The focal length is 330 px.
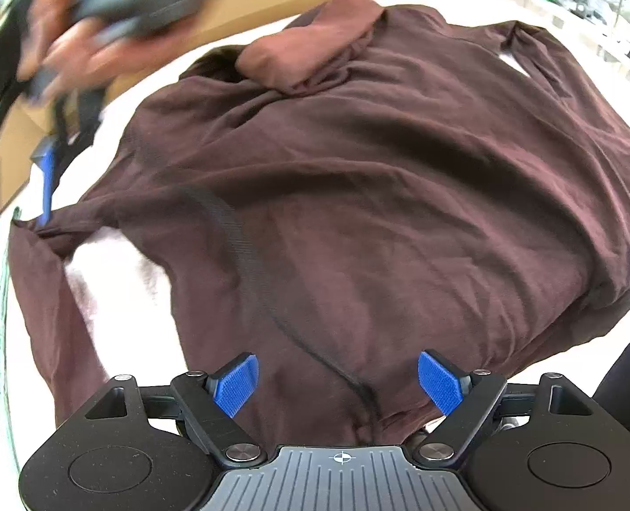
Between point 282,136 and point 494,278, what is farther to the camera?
point 282,136

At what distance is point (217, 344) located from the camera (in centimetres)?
21.3

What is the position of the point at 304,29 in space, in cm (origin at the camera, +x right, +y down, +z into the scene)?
(-1.4, -22.8, 27.6)

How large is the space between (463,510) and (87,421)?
8.9 cm

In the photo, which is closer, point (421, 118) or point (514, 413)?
point (514, 413)

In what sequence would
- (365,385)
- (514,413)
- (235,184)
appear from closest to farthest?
1. (514,413)
2. (365,385)
3. (235,184)

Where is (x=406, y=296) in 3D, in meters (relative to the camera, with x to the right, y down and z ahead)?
(0.054, 0.024, 0.189)

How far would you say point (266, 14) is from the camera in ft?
1.193

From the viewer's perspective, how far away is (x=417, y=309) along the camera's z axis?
0.185 meters

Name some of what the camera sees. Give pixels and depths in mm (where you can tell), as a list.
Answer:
- thin black cable (255,265)
- dark maroon long-sleeved cotton shirt (392,190): 212 mm
- pale pink fuzzy cloth (106,282)

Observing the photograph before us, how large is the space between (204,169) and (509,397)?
0.256 metres

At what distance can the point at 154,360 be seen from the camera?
234 millimetres

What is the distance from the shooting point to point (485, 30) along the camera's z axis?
27.0 centimetres

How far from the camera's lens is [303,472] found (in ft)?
0.178

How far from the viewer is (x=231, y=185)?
230 millimetres

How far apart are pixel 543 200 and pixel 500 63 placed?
0.161 metres

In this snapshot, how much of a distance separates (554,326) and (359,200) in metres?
0.168

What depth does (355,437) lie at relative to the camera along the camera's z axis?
0.553 ft
